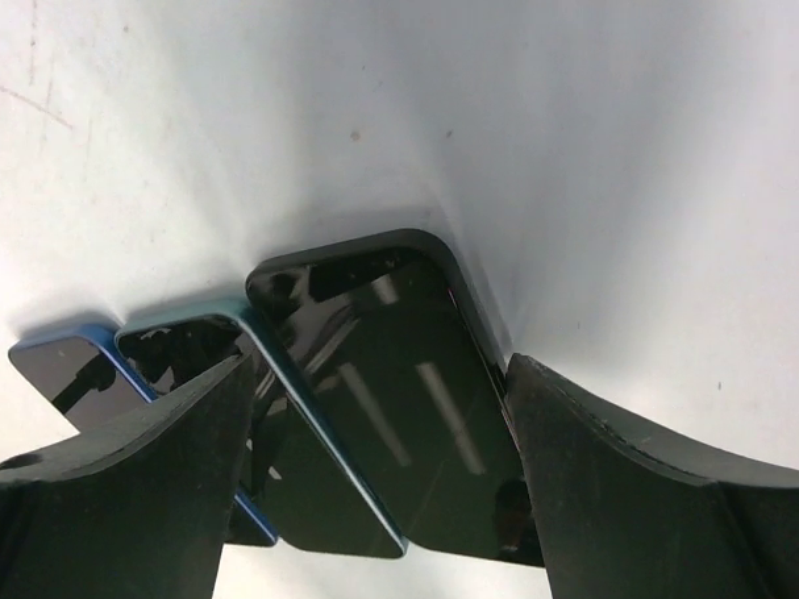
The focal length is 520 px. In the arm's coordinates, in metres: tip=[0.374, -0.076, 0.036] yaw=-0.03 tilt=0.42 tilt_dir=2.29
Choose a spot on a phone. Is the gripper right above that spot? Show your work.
Phone: at (382, 328)
Going straight down, the gripper lands at: (389, 344)
Offset right in the picture ≈ -0.002 m
Offset up in the picture ≈ 0.006 m
Picture right, in the arm's axes = (cos(yaw), sin(yaw)) = (cos(-0.03), sin(-0.03)) = (1.000, -0.030)
Picture up, in the arm's axes = (-sin(yaw), cos(yaw)) = (0.030, 1.000)
Move = offset right × picture right + offset up × picture up = -0.002 × (1.000, -0.030) + 0.006 × (0.030, 1.000) = (-0.002, 0.006) m
Goal = tip + move = (0.374, -0.076) + (-0.002, 0.006) = (0.372, -0.070) m
Length of the move = √((-0.002)² + 0.006²) = 0.006 m
Lined up (within 0.02 m)? 0.006 < 0.02, so yes
